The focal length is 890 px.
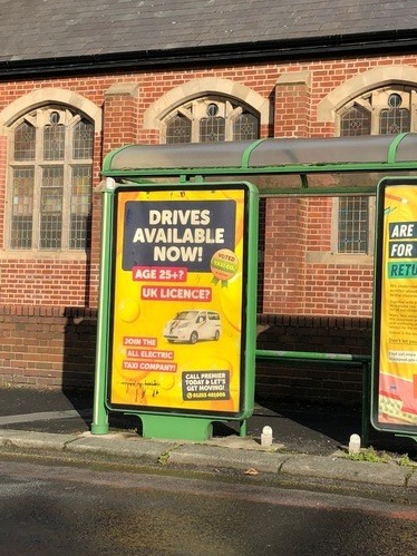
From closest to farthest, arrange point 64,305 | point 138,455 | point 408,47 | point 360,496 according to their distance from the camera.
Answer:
point 360,496
point 138,455
point 408,47
point 64,305

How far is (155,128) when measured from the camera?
50.4ft

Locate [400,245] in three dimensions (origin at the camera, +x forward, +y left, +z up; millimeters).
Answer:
(8426, -1850, 311)

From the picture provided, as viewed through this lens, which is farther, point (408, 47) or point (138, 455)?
point (408, 47)

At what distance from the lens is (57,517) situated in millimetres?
6472

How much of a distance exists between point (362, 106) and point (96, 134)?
15.9 ft

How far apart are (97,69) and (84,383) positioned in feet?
19.0

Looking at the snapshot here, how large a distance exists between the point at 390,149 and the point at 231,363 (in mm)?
2686

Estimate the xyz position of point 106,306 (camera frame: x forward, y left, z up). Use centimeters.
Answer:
(961, 109, -31)

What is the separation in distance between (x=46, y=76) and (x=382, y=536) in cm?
1227

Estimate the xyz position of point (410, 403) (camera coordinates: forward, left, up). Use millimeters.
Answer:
(8300, -1911, -1189)

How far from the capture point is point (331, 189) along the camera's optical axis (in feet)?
31.3

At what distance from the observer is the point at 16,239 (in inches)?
655

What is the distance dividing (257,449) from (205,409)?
704mm

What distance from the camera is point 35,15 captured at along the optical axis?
1759 centimetres

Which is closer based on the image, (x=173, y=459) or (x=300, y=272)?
(x=173, y=459)

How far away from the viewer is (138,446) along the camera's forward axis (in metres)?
9.00

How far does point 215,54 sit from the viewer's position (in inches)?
575

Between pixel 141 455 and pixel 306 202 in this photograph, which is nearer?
pixel 141 455

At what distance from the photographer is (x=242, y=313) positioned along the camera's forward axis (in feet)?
29.8

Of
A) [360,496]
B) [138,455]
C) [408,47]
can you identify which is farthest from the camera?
[408,47]

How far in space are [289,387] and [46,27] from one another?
889 cm

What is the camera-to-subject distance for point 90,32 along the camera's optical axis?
1623 cm
